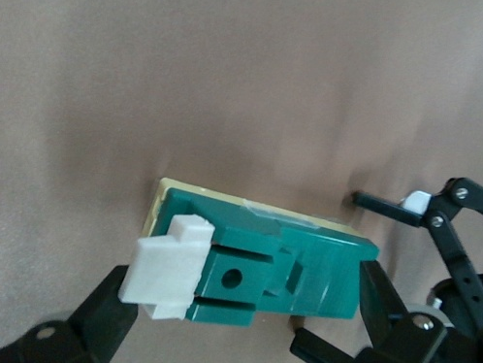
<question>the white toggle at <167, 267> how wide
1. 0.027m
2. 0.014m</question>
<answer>1</answer>
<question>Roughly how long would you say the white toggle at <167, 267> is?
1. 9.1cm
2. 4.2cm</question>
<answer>2</answer>
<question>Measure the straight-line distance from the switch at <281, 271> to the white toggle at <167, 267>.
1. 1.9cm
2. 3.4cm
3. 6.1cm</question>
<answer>3</answer>
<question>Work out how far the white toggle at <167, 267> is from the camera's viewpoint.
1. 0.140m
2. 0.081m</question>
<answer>1</answer>
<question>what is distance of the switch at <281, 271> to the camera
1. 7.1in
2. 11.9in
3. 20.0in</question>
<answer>1</answer>
